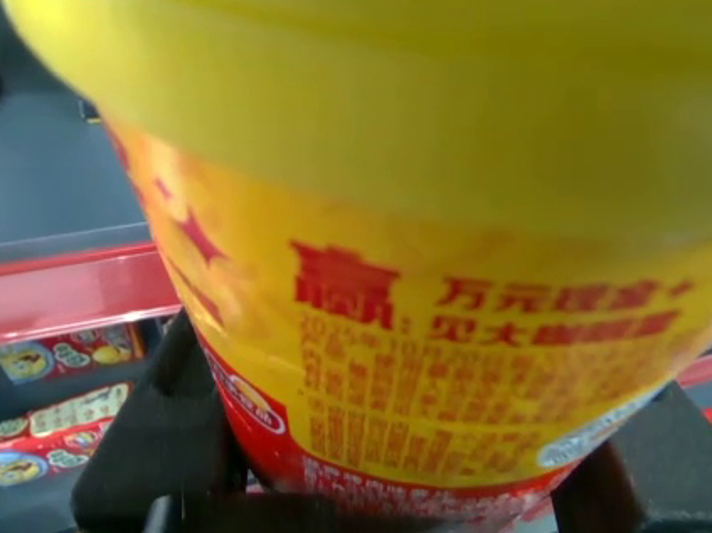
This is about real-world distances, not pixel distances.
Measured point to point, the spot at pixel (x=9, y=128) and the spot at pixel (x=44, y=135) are 0.022 m apart.
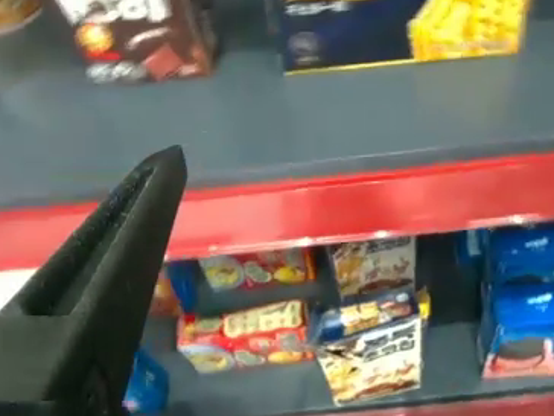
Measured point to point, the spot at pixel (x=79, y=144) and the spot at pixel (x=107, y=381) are 0.291 m apart.
